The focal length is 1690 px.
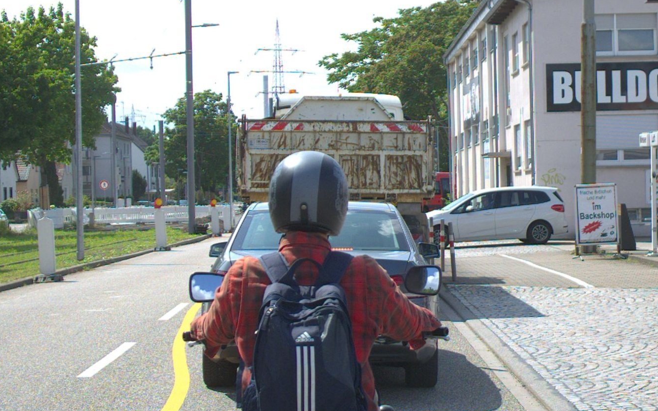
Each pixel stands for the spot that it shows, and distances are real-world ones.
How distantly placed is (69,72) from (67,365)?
63469mm

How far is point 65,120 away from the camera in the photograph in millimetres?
75863

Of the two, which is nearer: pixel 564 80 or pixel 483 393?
pixel 483 393

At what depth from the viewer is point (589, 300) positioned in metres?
22.6

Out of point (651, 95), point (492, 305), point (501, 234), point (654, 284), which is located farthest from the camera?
point (651, 95)

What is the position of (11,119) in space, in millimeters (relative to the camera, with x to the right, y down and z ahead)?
(-14147, -3829, 75838)

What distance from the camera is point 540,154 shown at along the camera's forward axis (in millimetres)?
52595

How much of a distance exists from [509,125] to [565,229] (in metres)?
15.9

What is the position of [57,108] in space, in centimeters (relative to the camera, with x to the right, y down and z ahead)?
(-1198, -423, 7491)

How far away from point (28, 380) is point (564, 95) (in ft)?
121

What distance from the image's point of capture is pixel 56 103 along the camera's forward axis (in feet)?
245

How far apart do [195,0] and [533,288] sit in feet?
153

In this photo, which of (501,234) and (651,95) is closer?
(501,234)

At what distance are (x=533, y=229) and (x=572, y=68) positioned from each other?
19.3 ft

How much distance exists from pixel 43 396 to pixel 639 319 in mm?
8371

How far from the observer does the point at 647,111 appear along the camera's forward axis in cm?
4942

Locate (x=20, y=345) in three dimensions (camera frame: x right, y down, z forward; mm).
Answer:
(-3174, 1426, 17468)

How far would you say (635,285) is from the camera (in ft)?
82.7

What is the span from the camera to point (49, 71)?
75.9 m

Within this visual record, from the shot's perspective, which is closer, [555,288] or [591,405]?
[591,405]

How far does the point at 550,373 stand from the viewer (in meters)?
14.2

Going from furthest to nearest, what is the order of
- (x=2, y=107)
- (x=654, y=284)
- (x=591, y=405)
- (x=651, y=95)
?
(x=2, y=107)
(x=651, y=95)
(x=654, y=284)
(x=591, y=405)

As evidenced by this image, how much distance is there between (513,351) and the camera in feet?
53.1
